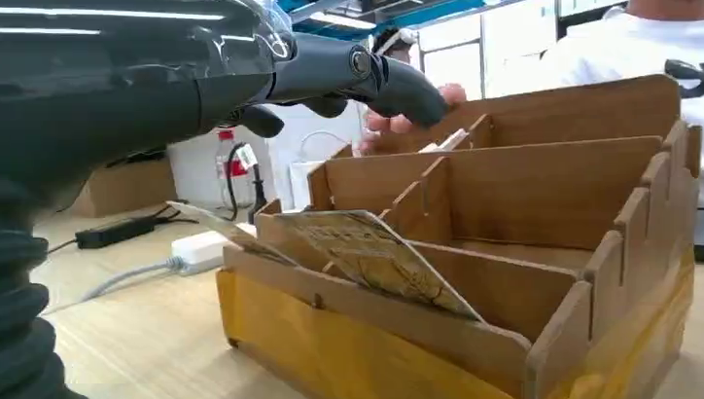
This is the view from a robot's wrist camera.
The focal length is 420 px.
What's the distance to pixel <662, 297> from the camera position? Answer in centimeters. The camera is 16.9 centimeters from pixel <662, 297>.
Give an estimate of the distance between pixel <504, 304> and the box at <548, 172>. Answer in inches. Straight line: 3.3 inches.
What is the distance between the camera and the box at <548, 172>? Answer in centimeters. I'd say 19.6 centimeters.
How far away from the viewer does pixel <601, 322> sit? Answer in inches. Roughly 5.0 inches.
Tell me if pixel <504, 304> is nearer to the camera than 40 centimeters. yes
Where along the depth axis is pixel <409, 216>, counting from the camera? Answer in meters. Around 0.214 meters.
